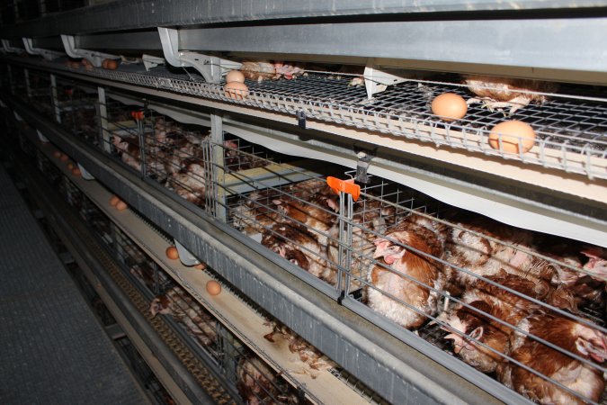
(1) I need the width of the brown egg at column 512, row 137.
A: 18 millimeters
B: 88 millimeters
C: 193 millimeters
D: 40 millimeters
Solution: D
(2) How far off is the brown egg at column 512, row 137 from whoever took this picture?
A: 1490 millimeters
B: 685 millimeters
Solution: B
(3) Tell me the distance between the metal bracket at column 193, row 58 and the brown egg at column 512, row 137.
A: 407 millimeters
B: 708 millimeters
C: 134 millimeters
D: 234 millimeters
Solution: B
